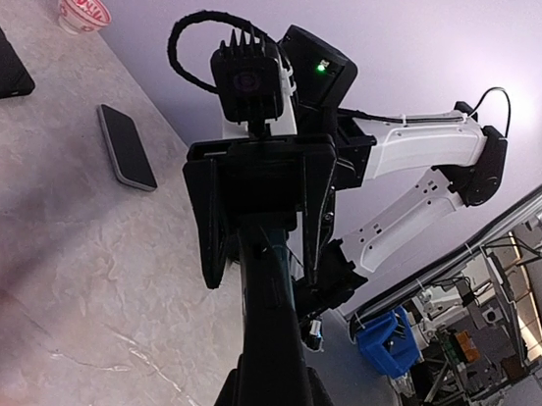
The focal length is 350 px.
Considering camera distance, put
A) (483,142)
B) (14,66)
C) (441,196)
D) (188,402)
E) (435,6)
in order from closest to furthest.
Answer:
(188,402) → (14,66) → (483,142) → (441,196) → (435,6)

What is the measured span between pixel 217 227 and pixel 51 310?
16.0cm

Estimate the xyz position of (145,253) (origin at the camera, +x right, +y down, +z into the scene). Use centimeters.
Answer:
(-14.0, 5.6, 36.9)

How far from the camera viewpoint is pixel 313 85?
0.912 ft

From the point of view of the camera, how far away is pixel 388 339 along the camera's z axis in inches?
32.06

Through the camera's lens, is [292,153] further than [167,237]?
No

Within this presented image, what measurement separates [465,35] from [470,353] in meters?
3.873

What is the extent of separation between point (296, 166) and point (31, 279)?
220 millimetres

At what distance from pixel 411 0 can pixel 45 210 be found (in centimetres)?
72.3

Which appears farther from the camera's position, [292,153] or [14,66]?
[14,66]

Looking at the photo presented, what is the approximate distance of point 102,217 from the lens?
13.43 inches

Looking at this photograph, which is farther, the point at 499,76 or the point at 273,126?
the point at 499,76

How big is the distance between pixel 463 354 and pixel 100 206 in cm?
420.0

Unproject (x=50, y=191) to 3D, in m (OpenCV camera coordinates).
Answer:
(-0.214, -0.012, 0.291)

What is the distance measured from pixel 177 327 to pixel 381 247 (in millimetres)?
332

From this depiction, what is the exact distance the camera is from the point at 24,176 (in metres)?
0.270

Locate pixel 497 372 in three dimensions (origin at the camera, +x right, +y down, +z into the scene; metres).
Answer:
(2.448, 1.805, 2.868)

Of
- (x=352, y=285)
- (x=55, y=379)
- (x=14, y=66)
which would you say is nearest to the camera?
(x=55, y=379)

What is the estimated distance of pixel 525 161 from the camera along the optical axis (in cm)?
66.0

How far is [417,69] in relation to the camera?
24.94 inches

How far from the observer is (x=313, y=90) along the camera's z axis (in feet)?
0.918

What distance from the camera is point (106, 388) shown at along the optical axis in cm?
22.3

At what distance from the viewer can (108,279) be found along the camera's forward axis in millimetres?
299
